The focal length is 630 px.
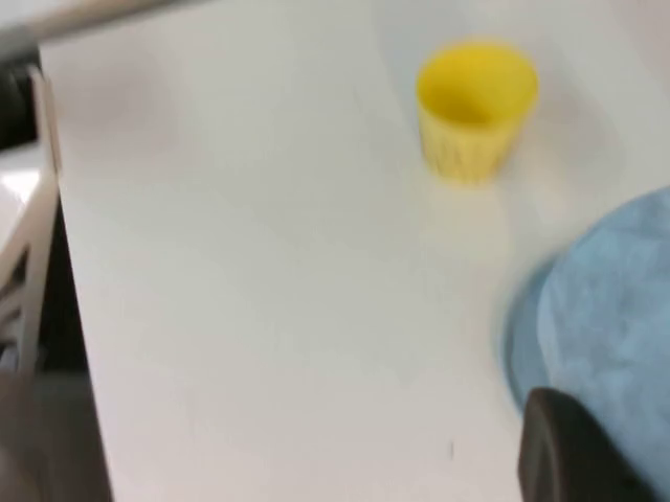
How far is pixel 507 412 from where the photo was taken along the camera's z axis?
0.402 m

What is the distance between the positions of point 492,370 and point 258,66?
326 mm

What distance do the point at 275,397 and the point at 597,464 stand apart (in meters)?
0.343

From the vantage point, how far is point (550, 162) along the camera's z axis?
48.2 cm

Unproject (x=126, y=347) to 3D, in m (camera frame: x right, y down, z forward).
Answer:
(-0.145, 0.058, 0.446)

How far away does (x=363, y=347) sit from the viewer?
42.8cm

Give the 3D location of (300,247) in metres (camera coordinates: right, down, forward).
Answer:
(-0.024, -0.013, 0.468)

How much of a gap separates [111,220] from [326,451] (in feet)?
0.805

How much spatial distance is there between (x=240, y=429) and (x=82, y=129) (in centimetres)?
29.8

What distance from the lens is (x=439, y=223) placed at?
1.529ft

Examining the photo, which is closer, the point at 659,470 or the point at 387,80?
the point at 659,470

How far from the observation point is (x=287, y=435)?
407 millimetres

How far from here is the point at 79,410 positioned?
0.443 m

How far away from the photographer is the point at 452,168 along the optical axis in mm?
456

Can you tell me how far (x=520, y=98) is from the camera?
41.7 cm

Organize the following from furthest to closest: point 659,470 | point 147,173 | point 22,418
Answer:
point 147,173
point 22,418
point 659,470

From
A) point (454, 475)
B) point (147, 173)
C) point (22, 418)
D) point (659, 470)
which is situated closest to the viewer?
point (659, 470)

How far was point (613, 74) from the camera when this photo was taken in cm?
51.6

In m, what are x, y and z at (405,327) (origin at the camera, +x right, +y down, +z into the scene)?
(0.049, 0.043, 0.432)

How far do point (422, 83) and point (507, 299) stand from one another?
15.8 centimetres

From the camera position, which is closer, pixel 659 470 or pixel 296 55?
pixel 659 470

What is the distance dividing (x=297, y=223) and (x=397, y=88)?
0.488 feet

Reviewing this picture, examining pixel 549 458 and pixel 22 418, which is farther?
pixel 22 418
